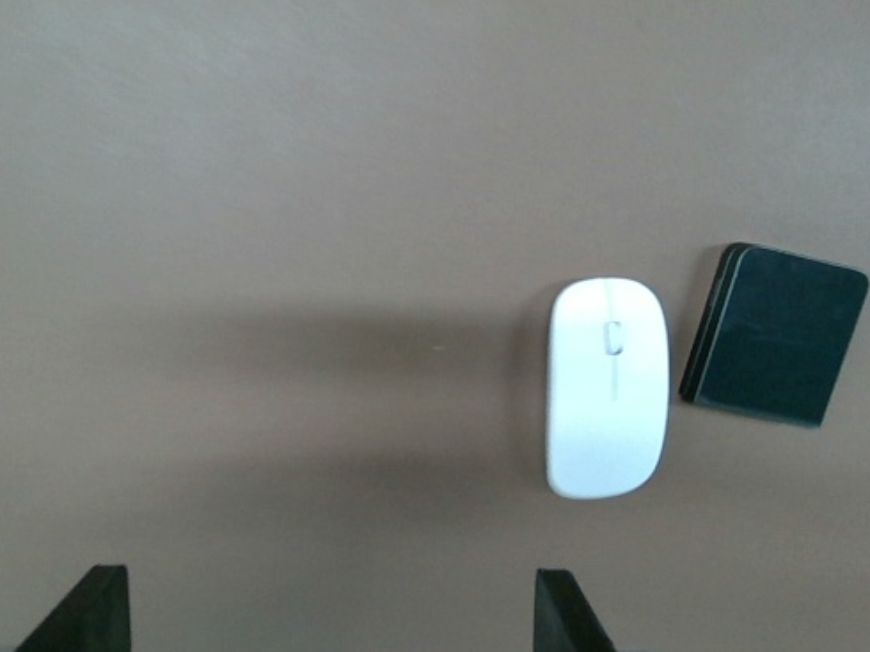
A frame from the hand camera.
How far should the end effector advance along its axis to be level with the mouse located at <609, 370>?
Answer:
Something like 164 mm.
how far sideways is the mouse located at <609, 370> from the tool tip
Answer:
120 mm to the right or so.
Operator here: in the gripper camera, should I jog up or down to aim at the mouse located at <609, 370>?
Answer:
Up, in the image.
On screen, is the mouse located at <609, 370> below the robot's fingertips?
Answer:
No.
